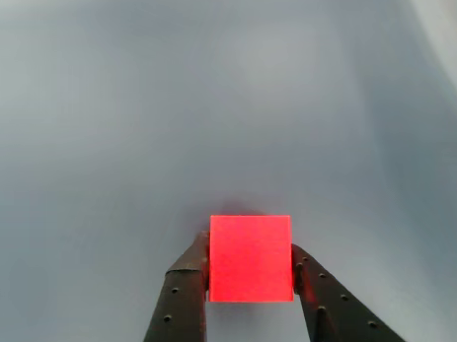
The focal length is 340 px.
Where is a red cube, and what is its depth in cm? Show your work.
Location: (250, 246)
Opposite edges: (251, 216), (251, 302)
Apparent size = 302 - 216 = 86 px
True size ~ 3.3 cm
Depth = focal length * true size / apparent size = 340 * 3.3 / 86 = 13.0 cm
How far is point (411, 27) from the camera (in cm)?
21.0
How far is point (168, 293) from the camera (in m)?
0.11
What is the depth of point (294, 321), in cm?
17.0
